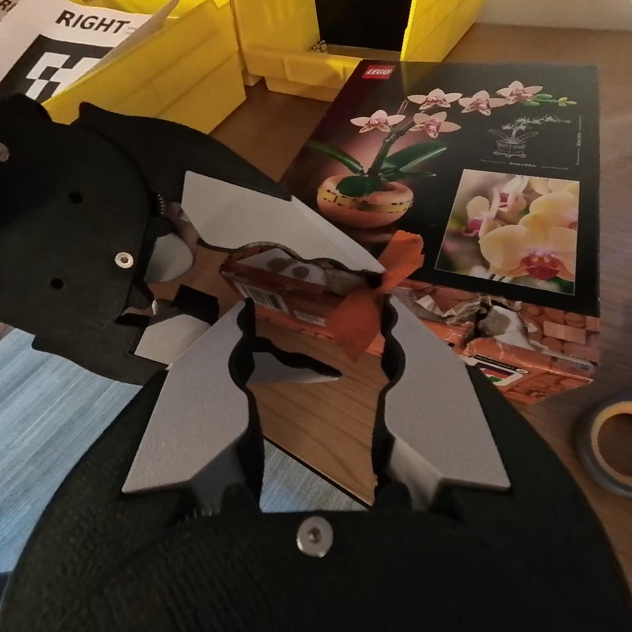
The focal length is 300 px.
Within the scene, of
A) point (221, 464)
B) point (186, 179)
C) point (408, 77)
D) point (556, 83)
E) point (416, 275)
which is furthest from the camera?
point (408, 77)

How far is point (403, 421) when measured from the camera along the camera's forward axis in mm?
73

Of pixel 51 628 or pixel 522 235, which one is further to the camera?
pixel 522 235

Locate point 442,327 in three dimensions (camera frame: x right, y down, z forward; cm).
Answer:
(6.0, 0.6, 14.4)

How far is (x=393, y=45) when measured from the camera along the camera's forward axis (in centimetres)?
41.6

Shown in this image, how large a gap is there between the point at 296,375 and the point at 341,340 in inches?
1.40

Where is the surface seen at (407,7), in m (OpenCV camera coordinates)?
(0.111, -0.370, 0.378)

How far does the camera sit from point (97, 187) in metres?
0.105

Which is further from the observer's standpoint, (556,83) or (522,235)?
(556,83)

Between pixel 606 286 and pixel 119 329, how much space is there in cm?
29.0

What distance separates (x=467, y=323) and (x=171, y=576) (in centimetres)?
13.9

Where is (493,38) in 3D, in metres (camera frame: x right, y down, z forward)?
(0.237, -0.369, 0.415)

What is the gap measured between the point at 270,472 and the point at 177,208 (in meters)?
1.336

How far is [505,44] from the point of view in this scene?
0.404 m

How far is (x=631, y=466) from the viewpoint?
151mm

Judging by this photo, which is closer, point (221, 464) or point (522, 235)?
point (221, 464)

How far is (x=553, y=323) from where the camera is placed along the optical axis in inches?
5.32

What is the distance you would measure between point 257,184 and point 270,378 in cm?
8.8

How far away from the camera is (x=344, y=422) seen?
183mm

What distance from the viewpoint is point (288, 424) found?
0.187 meters

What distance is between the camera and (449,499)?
0.193ft

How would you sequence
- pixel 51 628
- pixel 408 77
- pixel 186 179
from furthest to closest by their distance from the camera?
1. pixel 408 77
2. pixel 186 179
3. pixel 51 628

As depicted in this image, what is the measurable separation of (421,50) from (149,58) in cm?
26.4
